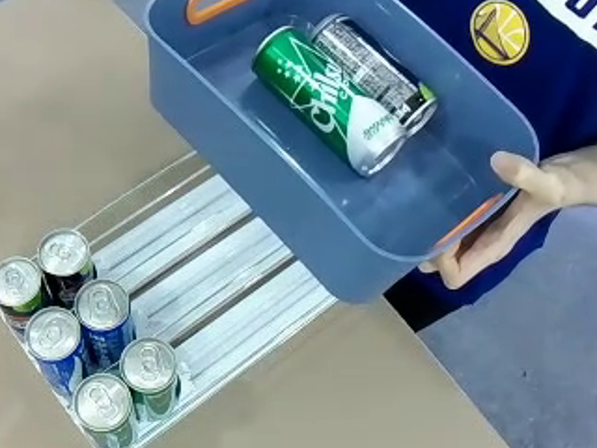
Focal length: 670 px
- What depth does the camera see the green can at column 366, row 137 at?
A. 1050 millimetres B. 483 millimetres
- B
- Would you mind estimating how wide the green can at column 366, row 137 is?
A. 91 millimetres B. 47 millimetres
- B
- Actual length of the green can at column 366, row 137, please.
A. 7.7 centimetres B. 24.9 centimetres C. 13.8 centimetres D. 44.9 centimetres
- C
